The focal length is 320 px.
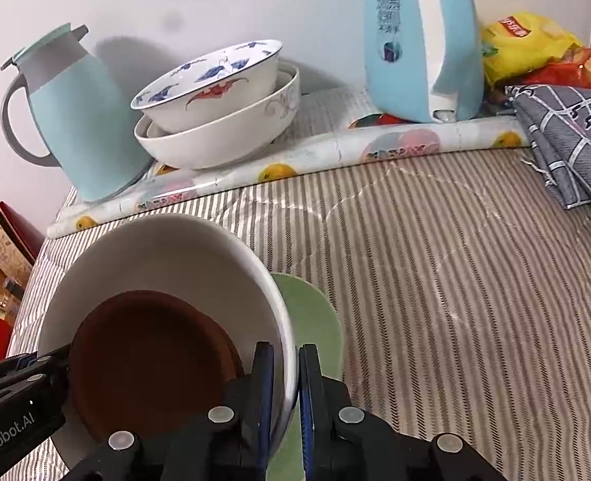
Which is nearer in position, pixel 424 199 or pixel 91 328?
pixel 91 328

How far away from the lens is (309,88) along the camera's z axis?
43.9cm

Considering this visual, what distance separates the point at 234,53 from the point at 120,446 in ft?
1.43

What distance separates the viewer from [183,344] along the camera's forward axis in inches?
4.59

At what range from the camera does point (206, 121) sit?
0.28m

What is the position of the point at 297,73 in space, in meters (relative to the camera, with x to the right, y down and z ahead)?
(0.003, -0.181, 0.313)

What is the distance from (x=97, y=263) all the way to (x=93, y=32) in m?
0.42

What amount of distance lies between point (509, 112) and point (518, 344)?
0.26m

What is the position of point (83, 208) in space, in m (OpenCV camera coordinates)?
(-0.292, -0.051, 0.372)

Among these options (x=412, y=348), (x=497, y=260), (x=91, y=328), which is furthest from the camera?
(x=497, y=260)

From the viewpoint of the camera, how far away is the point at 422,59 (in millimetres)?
264

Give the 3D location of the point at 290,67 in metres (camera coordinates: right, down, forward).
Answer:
(-0.005, -0.201, 0.335)

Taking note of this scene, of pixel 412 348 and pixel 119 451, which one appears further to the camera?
pixel 412 348

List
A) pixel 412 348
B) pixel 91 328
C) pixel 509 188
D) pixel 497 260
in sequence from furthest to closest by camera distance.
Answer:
pixel 509 188, pixel 497 260, pixel 412 348, pixel 91 328

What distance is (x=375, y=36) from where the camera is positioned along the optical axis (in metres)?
0.29

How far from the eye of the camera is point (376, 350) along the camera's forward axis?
0.20 metres

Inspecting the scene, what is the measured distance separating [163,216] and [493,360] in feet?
0.70

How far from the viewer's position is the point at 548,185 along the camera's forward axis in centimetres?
24.7

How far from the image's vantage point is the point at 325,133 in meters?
0.34

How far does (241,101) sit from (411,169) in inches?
6.91

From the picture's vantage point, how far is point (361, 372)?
0.19 m

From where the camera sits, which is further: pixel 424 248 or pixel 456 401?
pixel 424 248

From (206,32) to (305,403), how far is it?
0.45 meters
